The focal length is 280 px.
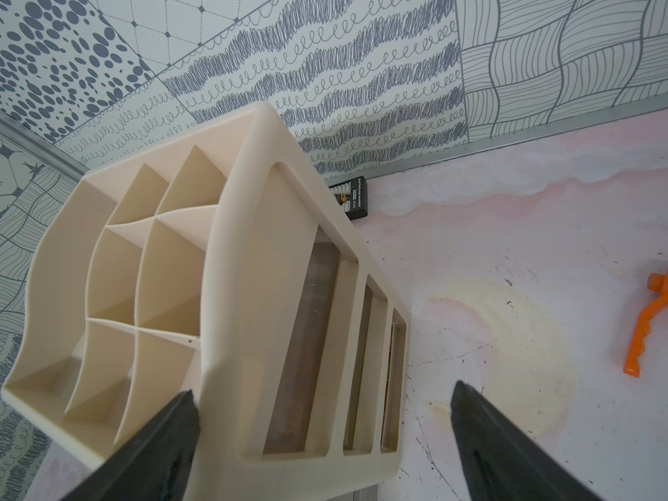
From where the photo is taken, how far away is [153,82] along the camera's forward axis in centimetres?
42.6

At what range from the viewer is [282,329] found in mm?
134

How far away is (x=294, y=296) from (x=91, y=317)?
0.139 metres

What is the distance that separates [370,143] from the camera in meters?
0.469

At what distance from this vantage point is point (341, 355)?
0.590 ft

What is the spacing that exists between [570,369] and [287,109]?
45.1cm

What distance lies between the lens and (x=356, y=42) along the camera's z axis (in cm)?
34.5

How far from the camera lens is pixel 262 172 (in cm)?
11.9

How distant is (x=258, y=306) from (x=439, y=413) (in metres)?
0.253

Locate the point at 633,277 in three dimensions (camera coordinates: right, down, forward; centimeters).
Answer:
(27.8, 2.4, 27.4)

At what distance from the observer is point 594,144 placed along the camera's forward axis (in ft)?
1.136

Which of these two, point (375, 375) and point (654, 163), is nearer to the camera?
point (375, 375)

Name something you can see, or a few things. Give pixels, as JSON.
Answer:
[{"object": "orange trigger", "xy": [658, 304]}]

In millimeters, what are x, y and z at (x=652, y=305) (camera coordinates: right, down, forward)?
(266, 43, 247)

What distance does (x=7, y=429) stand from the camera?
509 millimetres

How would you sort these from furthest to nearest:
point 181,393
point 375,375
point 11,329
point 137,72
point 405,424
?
point 11,329, point 137,72, point 405,424, point 375,375, point 181,393

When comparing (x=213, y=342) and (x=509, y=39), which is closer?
(x=213, y=342)

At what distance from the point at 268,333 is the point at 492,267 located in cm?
29.5
